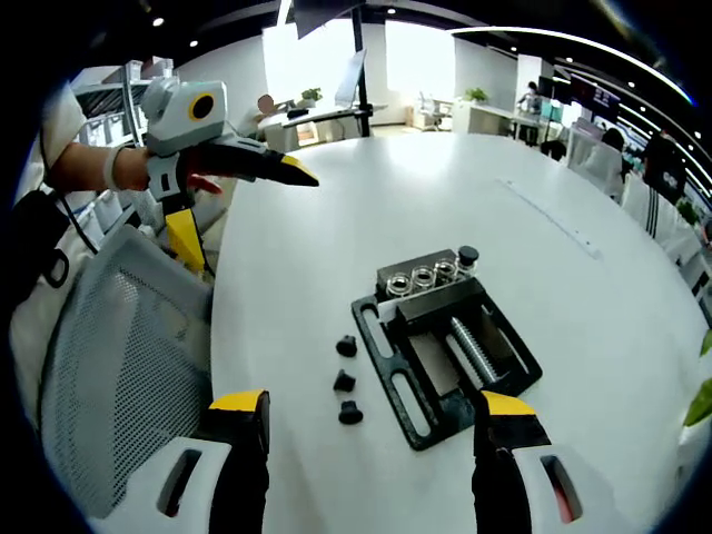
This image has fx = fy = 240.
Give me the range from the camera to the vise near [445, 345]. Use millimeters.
175 mm
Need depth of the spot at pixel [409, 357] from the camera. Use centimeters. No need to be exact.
18 cm
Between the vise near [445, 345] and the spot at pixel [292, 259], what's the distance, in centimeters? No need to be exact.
21 cm
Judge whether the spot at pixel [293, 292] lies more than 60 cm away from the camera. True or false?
false
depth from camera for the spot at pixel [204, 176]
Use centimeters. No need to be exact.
21 cm
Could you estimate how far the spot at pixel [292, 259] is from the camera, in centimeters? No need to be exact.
29 cm
